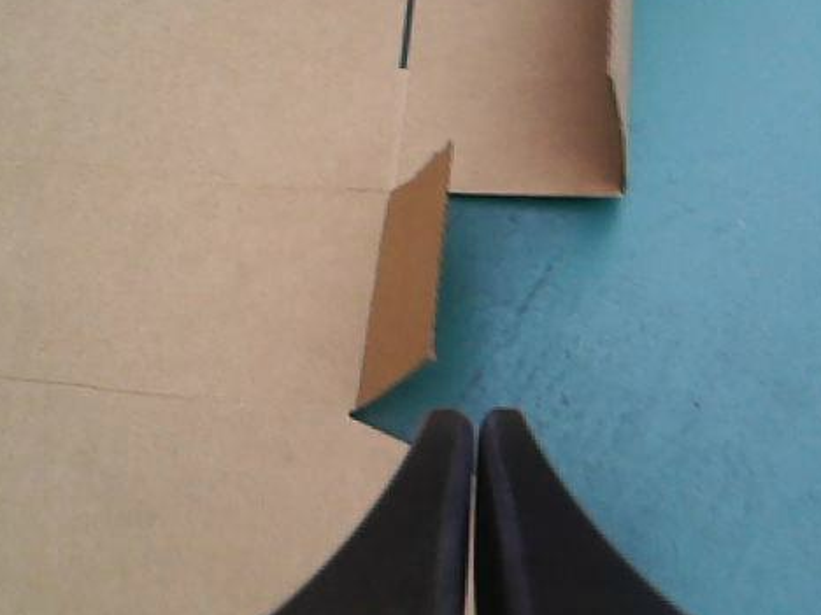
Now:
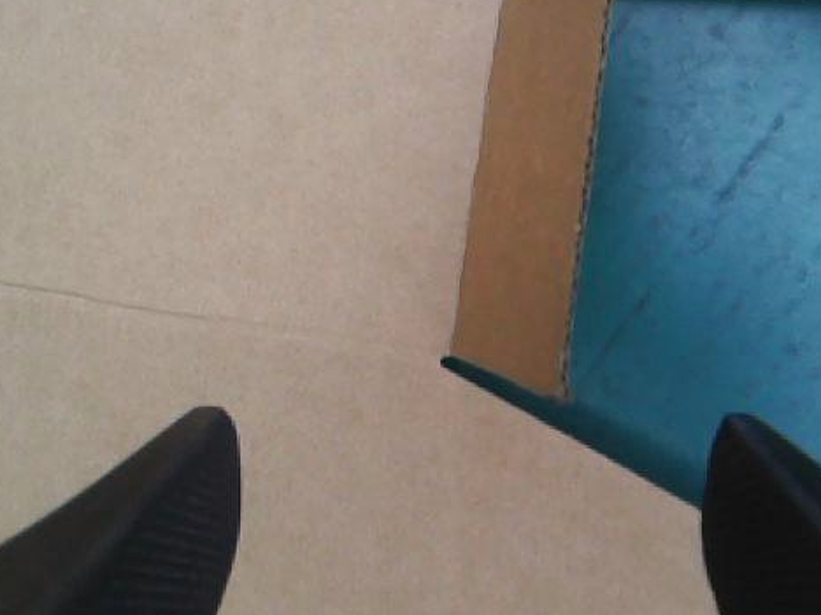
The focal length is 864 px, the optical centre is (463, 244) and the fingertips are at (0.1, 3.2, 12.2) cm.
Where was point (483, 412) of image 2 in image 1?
[376, 445]
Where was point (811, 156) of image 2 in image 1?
[568, 286]
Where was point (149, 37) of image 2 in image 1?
[153, 218]
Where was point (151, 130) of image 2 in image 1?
[150, 276]
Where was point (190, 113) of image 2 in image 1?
[179, 264]
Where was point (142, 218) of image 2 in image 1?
[139, 332]
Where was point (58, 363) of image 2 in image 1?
[63, 435]
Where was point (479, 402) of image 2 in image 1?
[374, 438]
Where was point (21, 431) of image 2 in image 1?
[25, 490]
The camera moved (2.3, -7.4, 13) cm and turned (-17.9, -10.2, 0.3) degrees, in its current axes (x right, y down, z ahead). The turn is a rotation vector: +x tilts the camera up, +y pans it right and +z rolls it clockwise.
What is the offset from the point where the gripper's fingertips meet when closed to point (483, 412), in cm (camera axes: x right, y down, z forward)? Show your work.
Same point in image 1: (376, 445)
Lens distortion: small
Without the rotation = (376, 445) rotated by (17.9, 10.2, -0.3) degrees = (532, 171)
Parallax in y = 171 − 412 = -241 px
Pixels from centre = 171 − 244 = -73 px
Depth = (focal length × move down − pixels from centre × move ahead) ÷ parallax = (864 × (-7.4) − (-73) × 13) ÷ (-241) = (-6393.6 − (-949)) ÷ (-241) = -5444.6 ÷ (-241) = 22.6 cm
Right of the camera = (x − centre x) × depth ÷ focal length = (483 − 463) × 22.6 ÷ 864 = 0.5 cm
Down from the camera = (y − centre y) × depth ÷ focal length = (412 − 244) × 22.6 ÷ 864 = 4.4 cm
Offset = (right, down, depth) − fingertips = (0.5, 4.4, 22.6) − (0.1, 3.2, 12.2) = (0.4, 1.2, 10.4) cm
If I closed now, would that point be between the fingertips? no
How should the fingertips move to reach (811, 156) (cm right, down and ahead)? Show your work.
Same point in image 1: (568, 286)
Lens distortion: small
Without the rotation = (568, 286) rotated by (17.9, 10.2, -0.3) degrees = (737, 5)
Parallax in y = 5 − 156 = -151 px
Pixels from centre = 5 − 244 = -239 px
Depth = (focal length × move down − pixels from centre × move ahead) ÷ parallax = (864 × (-7.4) − (-239) × 13) ÷ (-151) = (-6393.6 − (-3107)) ÷ (-151) = -3286.6 ÷ (-151) = 21.8 cm
Right of the camera = (x − centre x) × depth ÷ focal length = (811 − 463) × 21.8 ÷ 864 = 8.8 cm
Down from the camera = (y − centre y) × depth ÷ focal length = (156 − 244) × 21.8 ÷ 864 = -2.2 cm
Offset = (right, down, depth) − fingertips = (8.8, -2.2, 21.8) − (0.1, 3.2, 12.2) = (8.7, -5.4, 9.6) cm
If I closed now, would that point be between the fingertips? no
